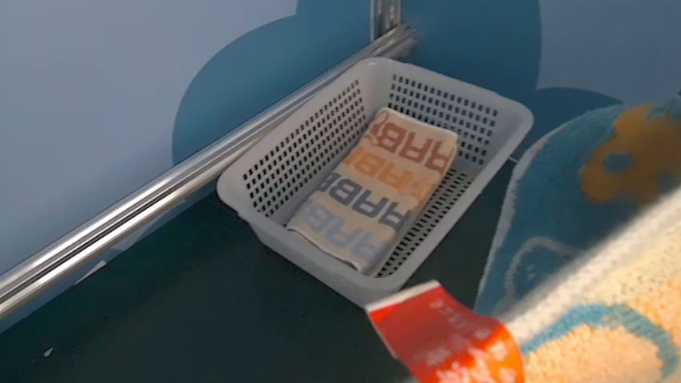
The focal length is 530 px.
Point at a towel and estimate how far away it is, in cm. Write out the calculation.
Pixel: (374, 192)
Edges: (345, 159), (414, 214)
Span in the image = √((414 − 345)² + (214 − 159)²) = 88 px
True span ≈ 12.2 cm
Distance = focal length × true span ÷ span in the image = 530 × 12.2 ÷ 88 = 73.5 cm
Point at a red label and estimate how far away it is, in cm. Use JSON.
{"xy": [459, 351], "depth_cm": 9.5}
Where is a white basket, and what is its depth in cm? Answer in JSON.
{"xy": [268, 182], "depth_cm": 70.1}
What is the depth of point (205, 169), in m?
0.712
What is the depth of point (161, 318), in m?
0.641
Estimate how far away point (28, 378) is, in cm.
60.6
